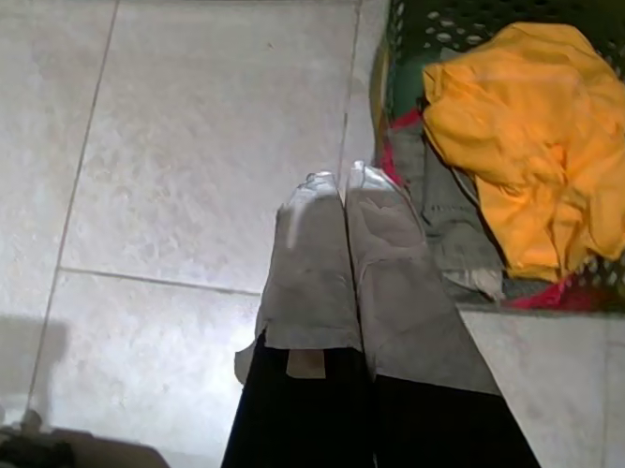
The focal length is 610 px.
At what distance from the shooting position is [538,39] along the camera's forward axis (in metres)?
0.613

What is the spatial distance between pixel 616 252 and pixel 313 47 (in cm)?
45.5

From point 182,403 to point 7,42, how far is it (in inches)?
21.72

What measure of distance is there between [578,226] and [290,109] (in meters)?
0.383

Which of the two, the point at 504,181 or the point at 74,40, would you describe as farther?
the point at 74,40

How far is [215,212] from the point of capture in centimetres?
76.3

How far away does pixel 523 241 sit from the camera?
24.41 inches

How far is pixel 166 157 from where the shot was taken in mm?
780

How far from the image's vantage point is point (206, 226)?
2.494ft

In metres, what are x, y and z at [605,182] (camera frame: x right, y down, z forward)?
(0.268, -0.048, 0.561)

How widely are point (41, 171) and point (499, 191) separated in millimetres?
570

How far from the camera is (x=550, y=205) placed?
59.9 cm

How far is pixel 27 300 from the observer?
74.6cm

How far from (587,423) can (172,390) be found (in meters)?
0.478

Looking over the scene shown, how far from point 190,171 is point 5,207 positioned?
0.247m

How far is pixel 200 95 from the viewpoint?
79.8cm

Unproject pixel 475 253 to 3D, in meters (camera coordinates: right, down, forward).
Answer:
(0.174, 0.019, 0.661)

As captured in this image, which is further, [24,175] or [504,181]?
[24,175]

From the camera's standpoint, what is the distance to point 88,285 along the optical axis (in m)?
0.748

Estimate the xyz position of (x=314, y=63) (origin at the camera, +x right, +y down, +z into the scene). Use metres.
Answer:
(0.001, -0.230, 0.805)
